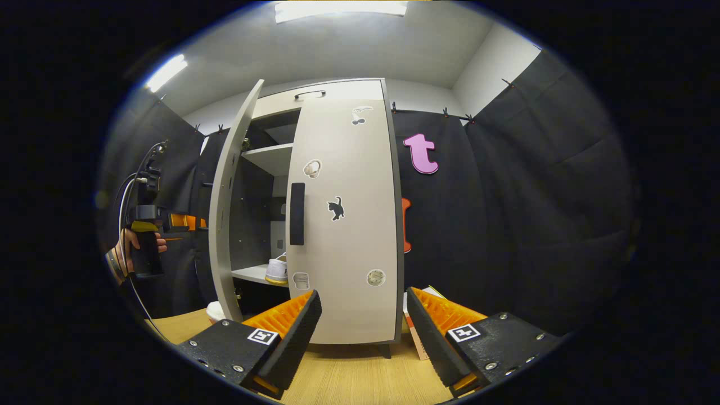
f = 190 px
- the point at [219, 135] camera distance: 37.3 inches
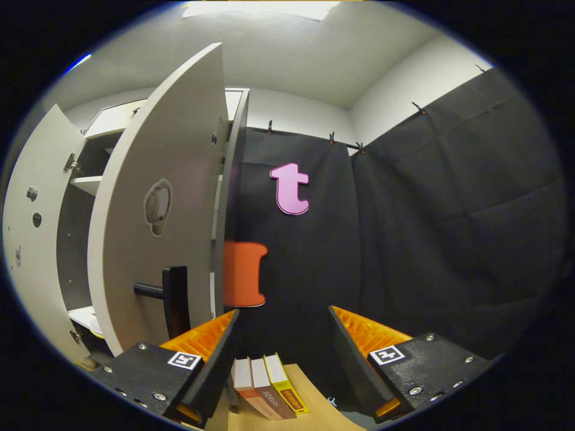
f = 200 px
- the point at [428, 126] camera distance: 24.2 inches
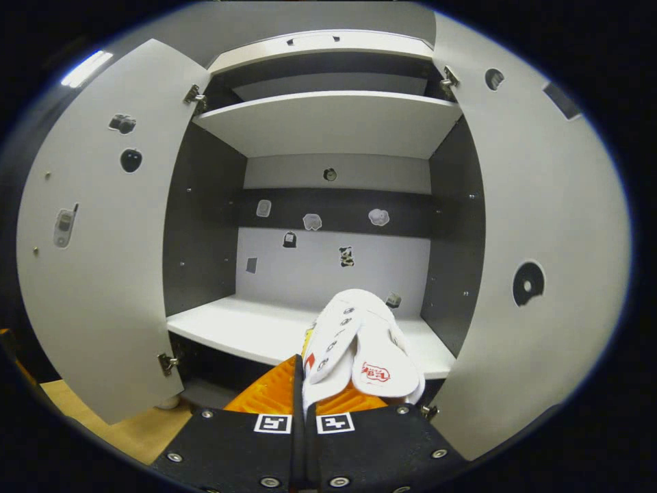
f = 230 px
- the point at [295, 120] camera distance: 14.6 inches
